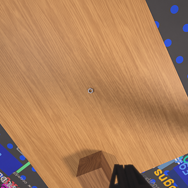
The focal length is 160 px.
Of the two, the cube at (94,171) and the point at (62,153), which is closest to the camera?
the cube at (94,171)

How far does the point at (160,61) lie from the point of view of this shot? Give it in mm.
291 mm

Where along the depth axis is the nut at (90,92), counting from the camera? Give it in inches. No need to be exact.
12 in

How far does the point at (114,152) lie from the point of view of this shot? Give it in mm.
344 mm

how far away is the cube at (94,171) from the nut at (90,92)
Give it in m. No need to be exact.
0.15 m

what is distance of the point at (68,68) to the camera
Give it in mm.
301 mm

